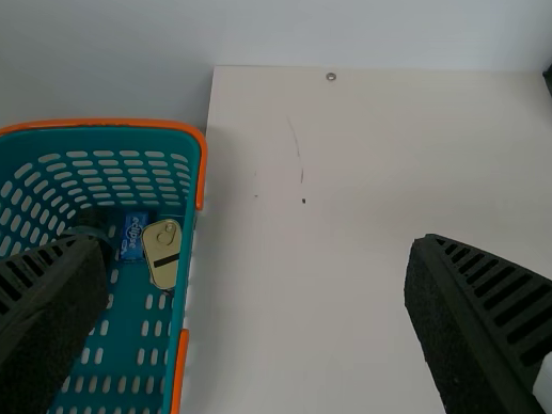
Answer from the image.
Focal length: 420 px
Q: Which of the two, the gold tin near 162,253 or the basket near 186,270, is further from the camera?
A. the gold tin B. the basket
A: A
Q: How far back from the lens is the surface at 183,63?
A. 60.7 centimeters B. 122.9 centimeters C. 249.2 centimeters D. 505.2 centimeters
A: A
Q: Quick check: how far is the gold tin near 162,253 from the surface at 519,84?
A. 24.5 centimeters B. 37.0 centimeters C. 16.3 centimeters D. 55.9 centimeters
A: D
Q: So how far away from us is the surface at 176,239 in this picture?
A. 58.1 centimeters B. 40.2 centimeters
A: A
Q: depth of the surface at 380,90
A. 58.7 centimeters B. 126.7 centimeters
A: A
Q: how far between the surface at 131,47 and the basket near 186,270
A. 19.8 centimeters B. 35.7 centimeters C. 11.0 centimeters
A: B
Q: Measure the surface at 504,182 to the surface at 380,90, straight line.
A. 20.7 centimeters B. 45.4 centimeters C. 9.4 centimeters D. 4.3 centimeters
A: A
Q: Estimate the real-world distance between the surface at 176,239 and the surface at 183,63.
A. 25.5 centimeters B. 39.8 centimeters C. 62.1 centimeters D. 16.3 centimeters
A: A
